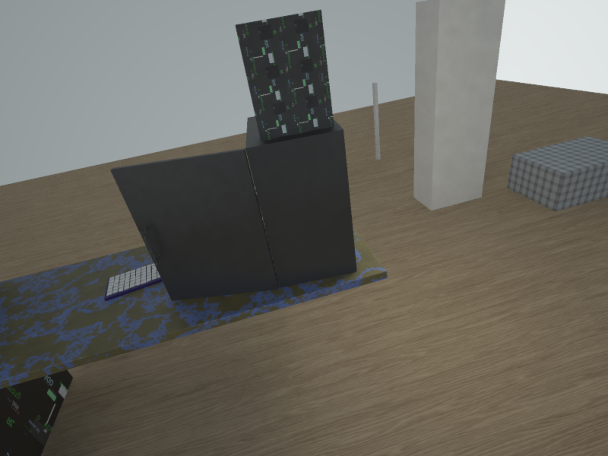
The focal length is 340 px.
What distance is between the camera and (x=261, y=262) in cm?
103.3

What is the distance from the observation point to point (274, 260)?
1.041 meters

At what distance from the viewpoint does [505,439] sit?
1.193m

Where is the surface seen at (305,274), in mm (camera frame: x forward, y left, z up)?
(1084, -6, -148)

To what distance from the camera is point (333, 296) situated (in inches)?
76.46

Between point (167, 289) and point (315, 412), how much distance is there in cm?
78.6

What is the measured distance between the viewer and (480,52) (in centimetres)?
209.1

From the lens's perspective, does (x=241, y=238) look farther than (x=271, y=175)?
Yes

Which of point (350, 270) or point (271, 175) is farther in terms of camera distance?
point (350, 270)

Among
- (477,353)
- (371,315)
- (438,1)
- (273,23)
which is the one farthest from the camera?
(438,1)

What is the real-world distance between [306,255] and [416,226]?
62.51 inches

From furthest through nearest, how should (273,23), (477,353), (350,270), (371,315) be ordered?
1. (371,315)
2. (477,353)
3. (350,270)
4. (273,23)

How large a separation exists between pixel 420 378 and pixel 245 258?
95.3 centimetres

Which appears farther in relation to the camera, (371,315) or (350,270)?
(371,315)

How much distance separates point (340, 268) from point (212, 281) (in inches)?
15.97

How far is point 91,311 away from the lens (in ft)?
3.753

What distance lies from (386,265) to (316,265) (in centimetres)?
114.1

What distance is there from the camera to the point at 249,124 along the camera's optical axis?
109.0 centimetres

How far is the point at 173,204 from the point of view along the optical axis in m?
0.937

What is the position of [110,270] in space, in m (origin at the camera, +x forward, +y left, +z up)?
(1.343, 0.761, -0.169)

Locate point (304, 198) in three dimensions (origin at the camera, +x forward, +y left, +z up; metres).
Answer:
(0.953, -0.001, 0.082)

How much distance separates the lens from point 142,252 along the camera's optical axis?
142.8 cm

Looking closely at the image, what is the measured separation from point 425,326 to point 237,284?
1037 mm
